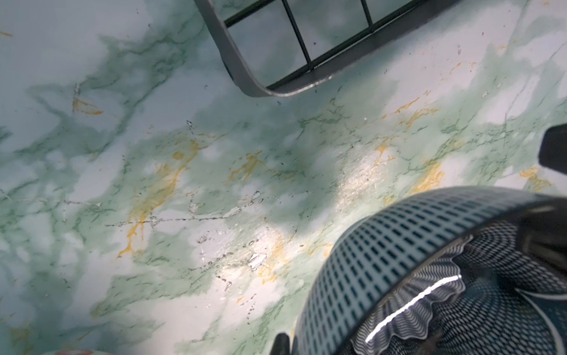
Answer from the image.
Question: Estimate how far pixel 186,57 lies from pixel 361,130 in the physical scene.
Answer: Pixel 186,57 lies at a distance from pixel 361,130 of about 4.3 inches.

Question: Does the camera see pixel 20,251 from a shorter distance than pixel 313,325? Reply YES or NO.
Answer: NO

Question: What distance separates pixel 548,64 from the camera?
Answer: From the lens, pixel 548,64 is about 8.1 inches away.

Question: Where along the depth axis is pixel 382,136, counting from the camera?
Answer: From the lens, pixel 382,136 is about 7.3 inches away.

